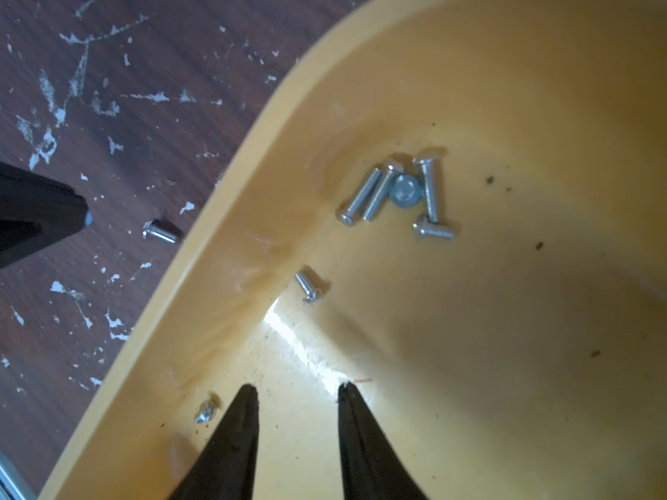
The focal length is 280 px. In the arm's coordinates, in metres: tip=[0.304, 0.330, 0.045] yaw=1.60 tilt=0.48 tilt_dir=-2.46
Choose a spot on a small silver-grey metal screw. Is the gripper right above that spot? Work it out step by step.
Small silver-grey metal screw: at (392, 167)
Going straight down, the gripper lands at: (316, 358)
Gap right in the picture ≈ 0.029 m
Gap up in the picture ≈ 0.077 m
Picture right, in the arm's axes = (cos(yaw), sin(yaw)) = (cos(1.60), sin(1.60)) = (-0.029, 1.000)
Picture up, in the arm's axes = (-sin(yaw), cos(yaw)) = (-1.000, -0.029)
Move = gap right × picture right + gap up × picture up = 0.029 × (-0.029, 1.000) + 0.077 × (-1.000, -0.029) = (-0.078, 0.027) m
New position = tip + move = (0.304, 0.330) + (-0.078, 0.027) = (0.226, 0.357) m
Distance to move = √((-0.078)² + 0.027²) = 0.083 m
Lined up (within 0.02 m)? 0.083 ≥ 0.02, so no
